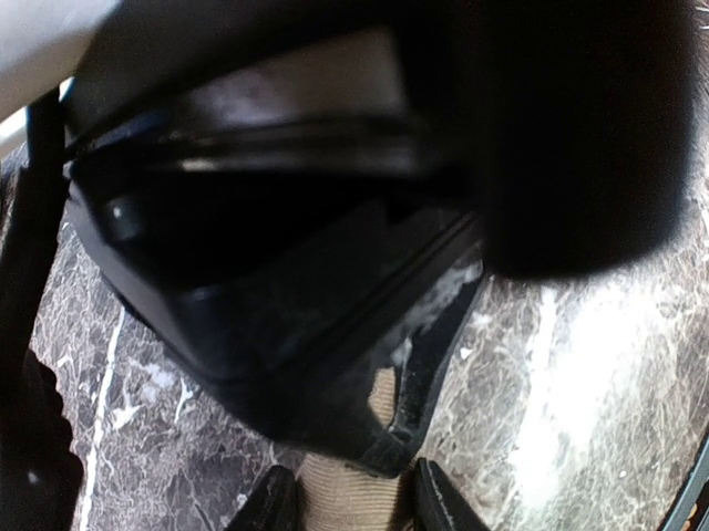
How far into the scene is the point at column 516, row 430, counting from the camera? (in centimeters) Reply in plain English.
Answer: In camera coordinates, the point at column 516, row 430 has a depth of 10.4cm.
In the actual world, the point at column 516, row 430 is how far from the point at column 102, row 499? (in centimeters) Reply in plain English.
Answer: The real-world distance between the point at column 516, row 430 and the point at column 102, row 499 is approximately 18.0cm.
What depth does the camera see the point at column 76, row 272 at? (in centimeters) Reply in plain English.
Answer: The range from the camera to the point at column 76, row 272 is 16.7cm.
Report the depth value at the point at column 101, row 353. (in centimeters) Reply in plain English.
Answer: In this image, the depth of the point at column 101, row 353 is roughly 15.0cm.
